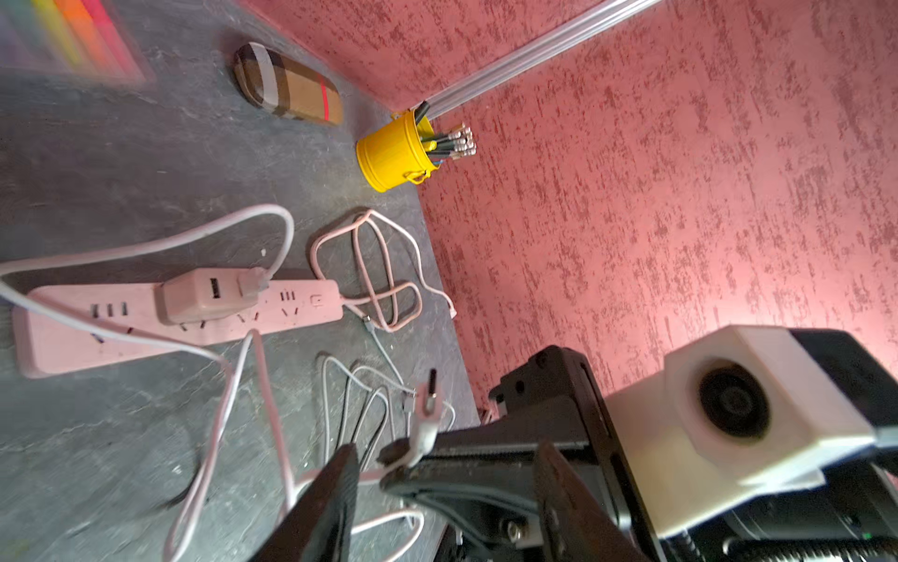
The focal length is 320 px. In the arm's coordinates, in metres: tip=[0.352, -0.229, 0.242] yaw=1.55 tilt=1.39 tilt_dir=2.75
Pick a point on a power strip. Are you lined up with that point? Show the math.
Power strip: at (89, 352)
Going straight down, the gripper lands at: (407, 462)
Offset right in the picture ≈ -0.041 m
Offset up in the picture ≈ 0.060 m
Picture right, in the arm's axes = (cos(yaw), sin(yaw)) = (cos(1.55), sin(1.55)) = (0.021, 1.000)
Picture up, in the arm's axes = (-sin(yaw), cos(yaw)) = (-1.000, 0.021)
Move = offset right × picture right + offset up × picture up = -0.041 × (0.021, 1.000) + 0.060 × (-1.000, 0.021) = (-0.061, -0.040) m
New position = tip + move = (0.352, -0.229) + (-0.061, -0.040) = (0.291, -0.269) m
Length of the move = √((-0.061)² + (-0.040)²) = 0.073 m
Lined up (within 0.02 m)? 0.073 ≥ 0.02, so no
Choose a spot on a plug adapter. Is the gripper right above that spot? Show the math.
Plug adapter: at (210, 293)
Going straight down, the gripper lands at: (407, 462)
Offset right in the picture ≈ -0.020 m
Offset up in the picture ≈ 0.098 m
Picture right, in the arm's axes = (cos(yaw), sin(yaw)) = (cos(1.55), sin(1.55)) = (0.021, 1.000)
Picture up, in the arm's axes = (-sin(yaw), cos(yaw)) = (-1.000, 0.021)
Move = offset right × picture right + offset up × picture up = -0.020 × (0.021, 1.000) + 0.098 × (-1.000, 0.021) = (-0.098, -0.018) m
New position = tip + move = (0.352, -0.229) + (-0.098, -0.018) = (0.254, -0.247) m
Length of the move = √((-0.098)² + (-0.018)²) = 0.100 m
Lined up (within 0.02 m)? 0.100 ≥ 0.02, so no
